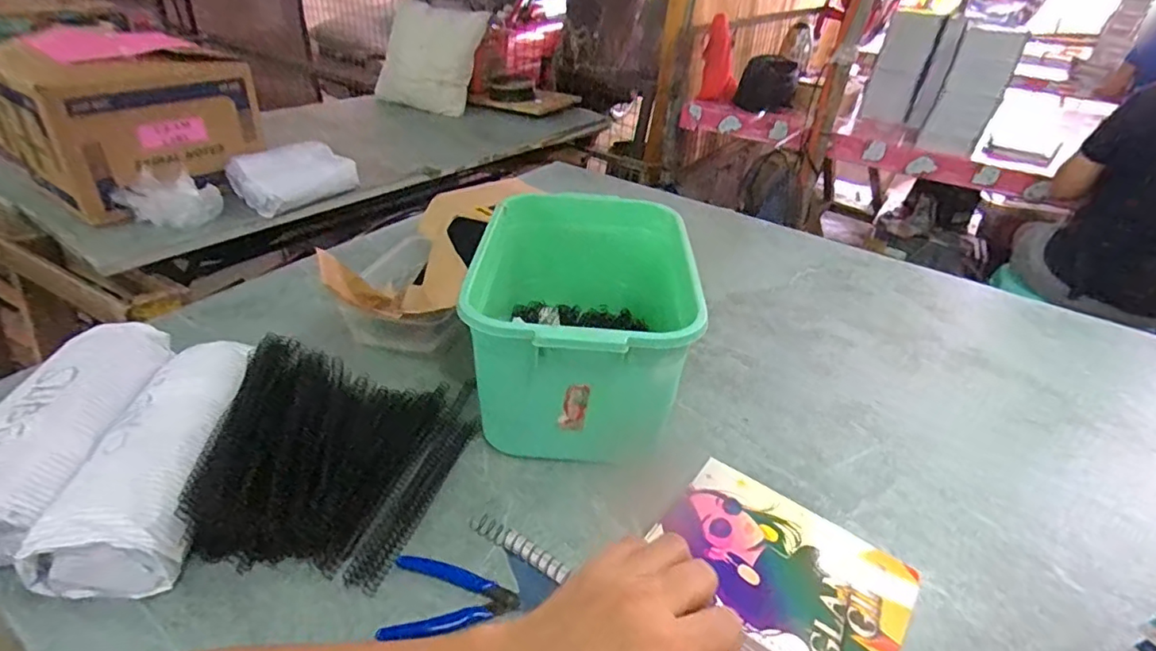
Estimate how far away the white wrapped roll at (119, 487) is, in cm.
53.7
